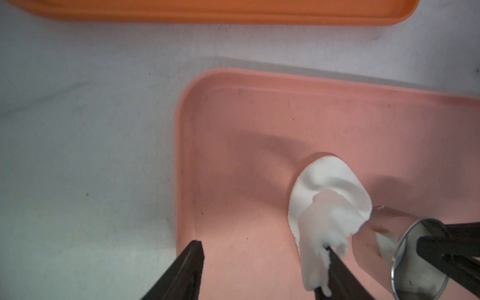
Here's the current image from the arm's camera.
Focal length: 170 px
<question>Does the pink tray located at x=257, y=123 lie more than 5.1 cm away from the gripper's fingertips in a direct line? (yes/no)</question>
<answer>yes</answer>
<question>To land on the pink tray located at x=257, y=123, should the orange tray located at x=250, y=11 move up or down on screen?</question>
<answer>down</answer>
